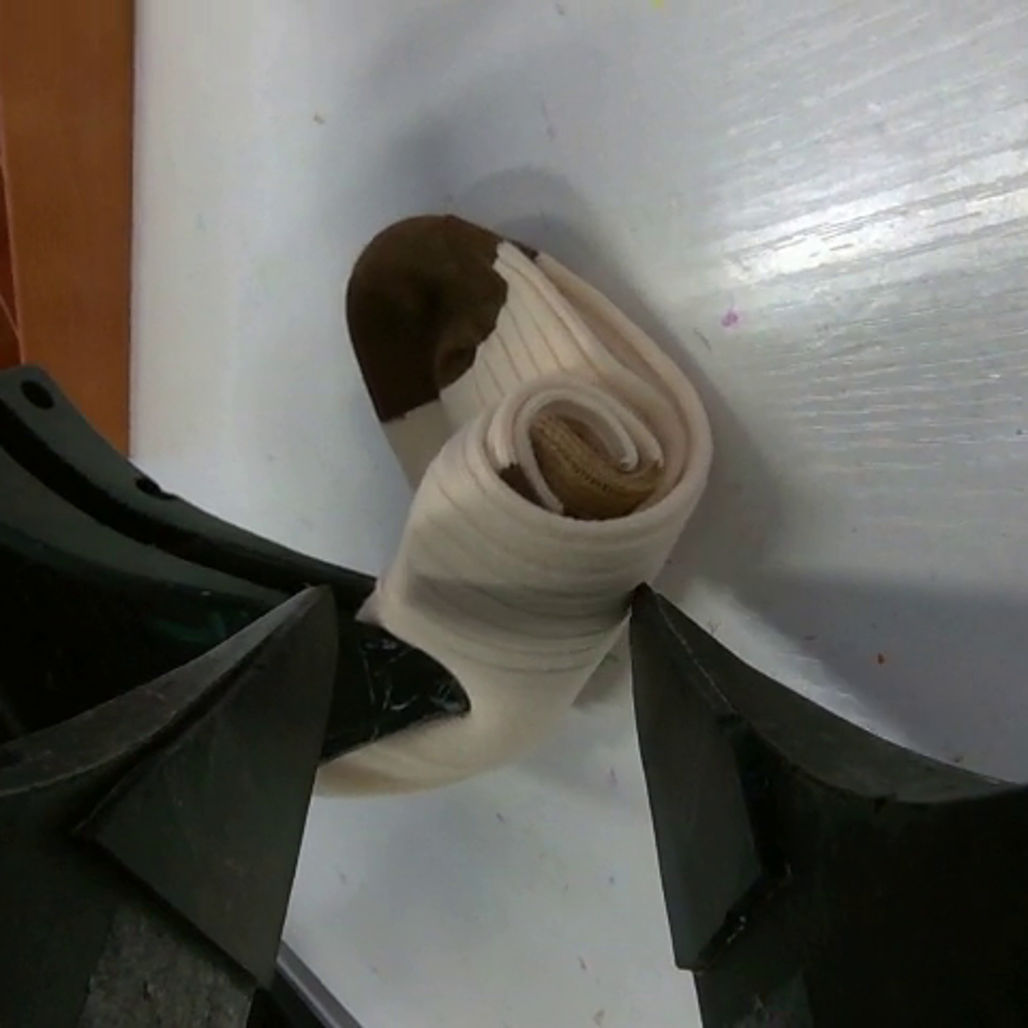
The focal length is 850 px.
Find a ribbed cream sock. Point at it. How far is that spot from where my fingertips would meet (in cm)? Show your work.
Where the fingertips would meet: pixel (479, 614), depth ≈ 14.9 cm
Ribbed cream sock: pixel (547, 433), depth ≈ 14.2 cm
Forward = object depth - fingertip depth = 14.2 - 14.9 = -0.7 cm
Right of the fingertips ≈ 1.2 cm
Down from the fingertips ≈ -3.1 cm
Total distance = √(forward² + right² + down²) = √((-0.7)² + 1.2² + (-3.1)²) = 3.4 cm
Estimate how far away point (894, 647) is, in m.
0.130
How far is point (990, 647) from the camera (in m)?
0.118
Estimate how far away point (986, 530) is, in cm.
11.5
